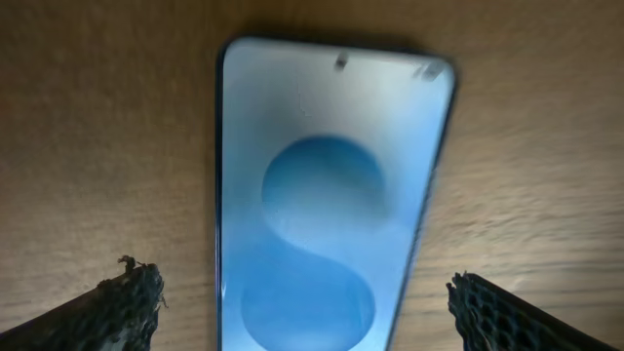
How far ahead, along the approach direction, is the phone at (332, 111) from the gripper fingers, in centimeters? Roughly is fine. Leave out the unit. 3
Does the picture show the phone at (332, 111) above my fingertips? yes
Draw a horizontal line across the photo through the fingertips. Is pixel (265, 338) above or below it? below
